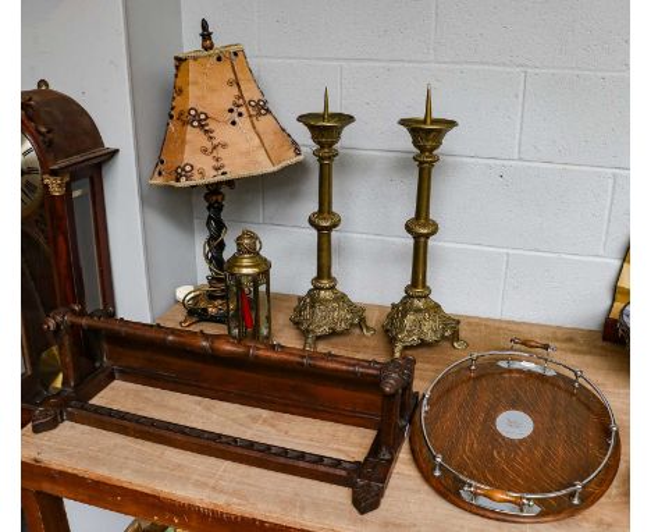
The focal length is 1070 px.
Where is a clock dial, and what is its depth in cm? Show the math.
Position in the image: (29, 178)
Opposite edges: (24, 134), (31, 213)
Size in the image = √((31 − 24)² + (213 − 134)²) = 79 px
Real size ≈ 17.8 cm
Depth = focal length × real size / size in the image = 1070 × 17.8 / 79 = 241.1 cm
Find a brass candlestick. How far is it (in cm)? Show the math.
Position in the image: (416, 298)
Opposite edges: (419, 343), (427, 87)
Size in the image = √((427 − 419)² + (343 − 87)²) = 256 px
Real size ≈ 58.2 cm
Depth = focal length × real size / size in the image = 1070 × 58.2 / 256 = 243.3 cm
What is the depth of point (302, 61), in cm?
258.2
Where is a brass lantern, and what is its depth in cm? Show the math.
Position in the image: (248, 290)
Opposite edges: (245, 229), (251, 339)
Size in the image = √((251 − 245)² + (339 − 229)²) = 110 px
Real size ≈ 24.2 cm
Depth = focal length × real size / size in the image = 1070 × 24.2 / 110 = 235.4 cm
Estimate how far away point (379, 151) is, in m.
2.600
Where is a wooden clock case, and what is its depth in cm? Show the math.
Position in the image: (60, 231)
Opposite edges: (24, 424), (66, 95)
Size in the image = √((66 − 24)² + (424 − 95)²) = 332 px
Real size ≈ 75.5 cm
Depth = focal length × real size / size in the image = 1070 × 75.5 / 332 = 243.3 cm
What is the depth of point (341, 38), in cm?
253.5
